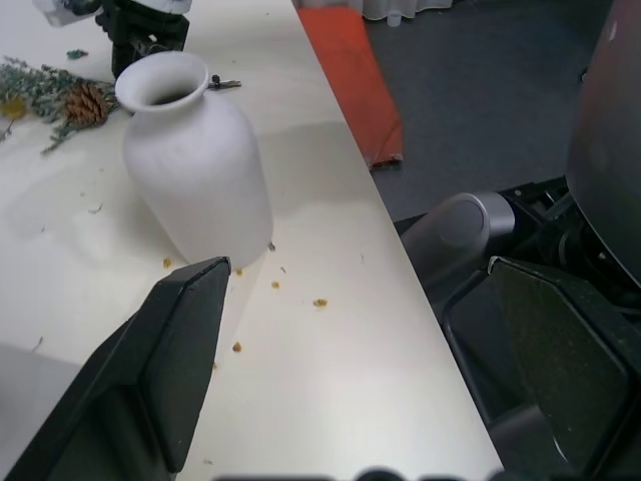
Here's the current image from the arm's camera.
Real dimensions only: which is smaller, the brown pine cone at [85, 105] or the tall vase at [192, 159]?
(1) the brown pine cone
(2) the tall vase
1
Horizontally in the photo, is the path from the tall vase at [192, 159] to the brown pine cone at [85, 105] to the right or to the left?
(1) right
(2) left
2
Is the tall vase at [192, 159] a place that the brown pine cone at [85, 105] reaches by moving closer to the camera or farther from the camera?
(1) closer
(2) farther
1
